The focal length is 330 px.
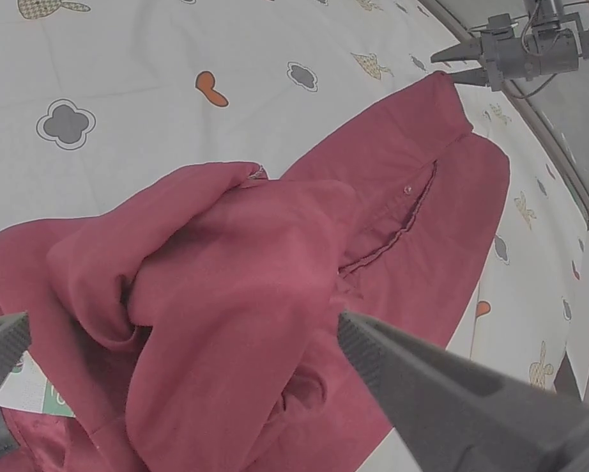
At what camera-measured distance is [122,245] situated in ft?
0.410

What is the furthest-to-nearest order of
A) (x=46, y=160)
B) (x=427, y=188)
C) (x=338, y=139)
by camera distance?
(x=427, y=188)
(x=338, y=139)
(x=46, y=160)

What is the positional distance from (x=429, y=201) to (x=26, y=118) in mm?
416

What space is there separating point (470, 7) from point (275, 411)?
1108mm

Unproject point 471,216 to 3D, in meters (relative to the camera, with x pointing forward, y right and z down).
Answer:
(0.418, 0.222, -0.016)

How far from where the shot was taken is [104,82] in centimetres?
23.5

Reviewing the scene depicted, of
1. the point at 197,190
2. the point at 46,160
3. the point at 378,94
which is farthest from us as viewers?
the point at 378,94

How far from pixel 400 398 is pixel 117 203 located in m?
0.206

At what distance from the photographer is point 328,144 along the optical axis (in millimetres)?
345

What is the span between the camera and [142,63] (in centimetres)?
26.3

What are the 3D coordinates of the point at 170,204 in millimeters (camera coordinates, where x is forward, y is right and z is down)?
(146, -56, -13)

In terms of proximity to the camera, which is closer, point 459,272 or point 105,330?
point 105,330

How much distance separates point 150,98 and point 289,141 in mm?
142

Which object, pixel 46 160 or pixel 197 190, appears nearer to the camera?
pixel 197 190

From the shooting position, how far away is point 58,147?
196 mm

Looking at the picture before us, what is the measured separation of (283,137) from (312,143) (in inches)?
1.39

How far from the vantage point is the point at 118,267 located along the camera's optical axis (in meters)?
0.120

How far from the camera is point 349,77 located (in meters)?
0.437

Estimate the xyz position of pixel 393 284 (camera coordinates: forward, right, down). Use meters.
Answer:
(0.308, 0.088, 0.044)

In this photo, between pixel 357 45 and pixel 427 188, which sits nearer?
pixel 427 188

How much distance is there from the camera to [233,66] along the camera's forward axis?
32.8 centimetres

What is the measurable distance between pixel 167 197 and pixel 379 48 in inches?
20.95

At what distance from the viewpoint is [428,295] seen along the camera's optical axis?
0.328 m
